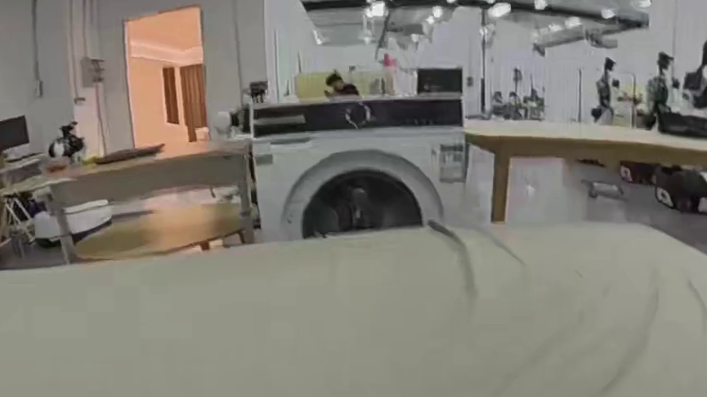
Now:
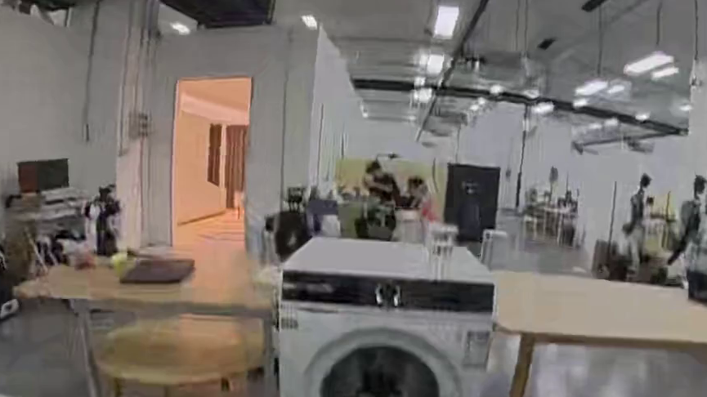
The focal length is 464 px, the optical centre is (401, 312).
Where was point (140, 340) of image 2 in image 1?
[118, 233]
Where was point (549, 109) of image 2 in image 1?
[506, 11]
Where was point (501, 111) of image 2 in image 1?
[457, 20]
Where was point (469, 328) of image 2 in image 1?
[442, 143]
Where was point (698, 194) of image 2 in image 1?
[663, 69]
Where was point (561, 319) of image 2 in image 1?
[532, 134]
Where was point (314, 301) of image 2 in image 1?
[286, 133]
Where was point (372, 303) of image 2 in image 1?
[343, 126]
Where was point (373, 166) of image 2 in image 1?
[332, 78]
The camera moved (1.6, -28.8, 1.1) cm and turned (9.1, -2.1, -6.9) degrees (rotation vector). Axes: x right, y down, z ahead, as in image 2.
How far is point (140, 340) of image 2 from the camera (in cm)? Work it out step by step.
Match in image 1: (118, 233)
Lens distortion: too large to triangulate
Estimated depth ~ 169.6 cm
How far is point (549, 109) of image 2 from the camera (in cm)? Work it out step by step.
Match in image 1: (506, 11)
Lens distortion: too large to triangulate
Estimated depth ~ 755.4 cm
